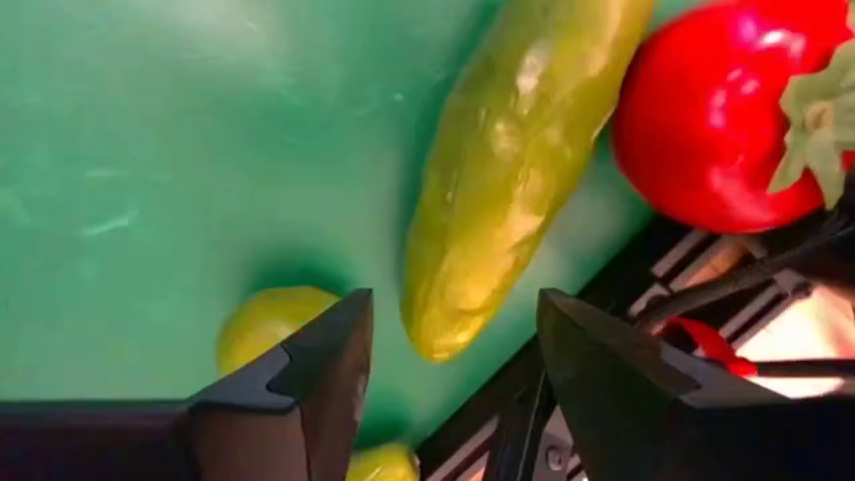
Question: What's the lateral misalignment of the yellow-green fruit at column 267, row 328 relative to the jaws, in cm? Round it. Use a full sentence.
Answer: The left/right displacement of the yellow-green fruit at column 267, row 328 relative to the tool tip is 6cm to the left.

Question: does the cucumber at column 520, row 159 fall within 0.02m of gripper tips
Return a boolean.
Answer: False

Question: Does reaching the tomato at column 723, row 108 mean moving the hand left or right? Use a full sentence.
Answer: The tomato at column 723, row 108 lies to the gripper's right.

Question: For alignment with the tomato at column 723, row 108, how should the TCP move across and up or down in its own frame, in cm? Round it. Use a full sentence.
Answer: In the gripper's frame, pointing the fingers straight at the tomato at column 723, row 108 calls for a shift of 8cm to the right and 5cm up.

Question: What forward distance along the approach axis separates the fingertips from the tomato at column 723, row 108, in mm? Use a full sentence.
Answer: The forward distance from the fingertips along the approach axis to the tomato at column 723, row 108 is 35mm.

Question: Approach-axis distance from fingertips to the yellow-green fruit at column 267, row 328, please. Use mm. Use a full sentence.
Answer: Along where the gripper points, the separation between its tips and the yellow-green fruit at column 267, row 328 is 30mm.

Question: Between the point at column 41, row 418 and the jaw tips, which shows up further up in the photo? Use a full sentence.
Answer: In the photo, the jaw tips appear further up.

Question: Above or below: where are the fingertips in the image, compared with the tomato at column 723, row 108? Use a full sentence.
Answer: In the image, the fingertips are below the tomato at column 723, row 108.

